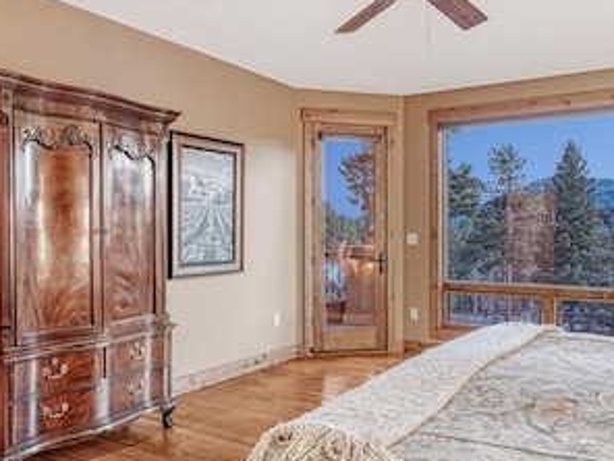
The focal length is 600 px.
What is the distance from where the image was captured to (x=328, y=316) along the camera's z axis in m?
5.82

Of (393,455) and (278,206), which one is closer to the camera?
(393,455)

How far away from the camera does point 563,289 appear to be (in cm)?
531

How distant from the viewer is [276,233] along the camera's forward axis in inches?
216

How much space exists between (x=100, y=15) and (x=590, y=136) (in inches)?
161

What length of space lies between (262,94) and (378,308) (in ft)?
7.69

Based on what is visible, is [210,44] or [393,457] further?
[210,44]

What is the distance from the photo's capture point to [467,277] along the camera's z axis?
5822 mm

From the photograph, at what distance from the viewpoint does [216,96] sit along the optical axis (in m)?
4.89

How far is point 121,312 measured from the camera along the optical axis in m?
3.43

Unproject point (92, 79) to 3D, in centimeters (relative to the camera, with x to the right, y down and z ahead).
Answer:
(-137, -95, 393)

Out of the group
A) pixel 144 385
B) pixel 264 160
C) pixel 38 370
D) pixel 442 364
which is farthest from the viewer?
pixel 264 160

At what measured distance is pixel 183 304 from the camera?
14.8ft

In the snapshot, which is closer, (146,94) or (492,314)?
(146,94)

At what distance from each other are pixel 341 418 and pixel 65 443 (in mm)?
2192

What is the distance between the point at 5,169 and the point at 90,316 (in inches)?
34.1

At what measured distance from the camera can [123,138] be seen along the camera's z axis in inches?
137

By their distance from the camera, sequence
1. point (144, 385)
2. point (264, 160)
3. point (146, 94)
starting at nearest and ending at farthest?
point (144, 385), point (146, 94), point (264, 160)

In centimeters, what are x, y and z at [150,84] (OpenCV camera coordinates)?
(-111, -102, 434)

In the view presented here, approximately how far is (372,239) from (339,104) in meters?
1.36

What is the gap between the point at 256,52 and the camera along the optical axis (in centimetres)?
475

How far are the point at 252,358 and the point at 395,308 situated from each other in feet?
5.40

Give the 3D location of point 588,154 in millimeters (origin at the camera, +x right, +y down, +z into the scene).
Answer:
(2502, -661, 5297)
